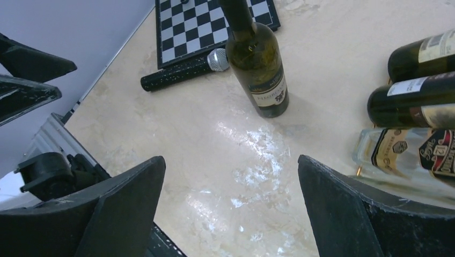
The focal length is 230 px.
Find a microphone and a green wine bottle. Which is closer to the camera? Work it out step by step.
Microphone: at (204, 64), depth ≈ 52.7 cm
Green wine bottle: at (251, 45), depth ≈ 29.2 cm
Comparison: 29.2 < 52.7
Closer to the camera: green wine bottle
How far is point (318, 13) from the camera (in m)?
0.52
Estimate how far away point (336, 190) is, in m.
0.09
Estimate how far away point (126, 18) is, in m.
0.71
